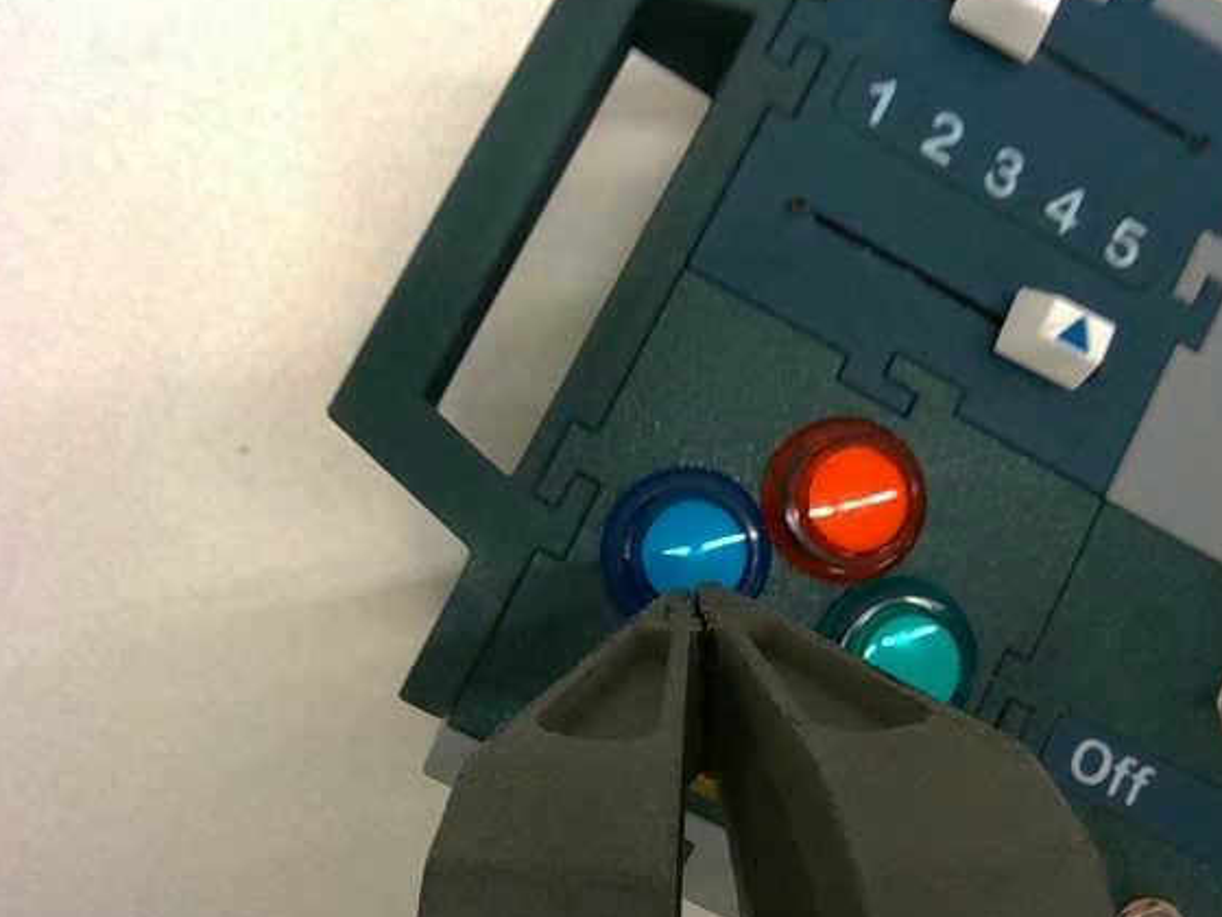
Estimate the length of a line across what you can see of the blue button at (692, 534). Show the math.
Physical size ≈ 3.1 cm
Edge pixels: (601, 549), (762, 523)
Size in pixels = √((762 − 601)² + (549 − 523)²) = 163 px
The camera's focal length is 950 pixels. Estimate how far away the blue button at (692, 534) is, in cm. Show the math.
Depth = focal length × physical size ÷ size in pixels = 950 × 3.1 ÷ 163 = 18.1 cm
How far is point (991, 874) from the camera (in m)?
0.070
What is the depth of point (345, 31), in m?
0.265
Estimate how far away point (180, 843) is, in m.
0.253
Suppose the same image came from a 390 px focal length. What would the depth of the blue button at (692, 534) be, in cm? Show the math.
Depth = focal length × physical size ÷ size in pixels = 390 × 3.1 ÷ 163 = 7.4 cm
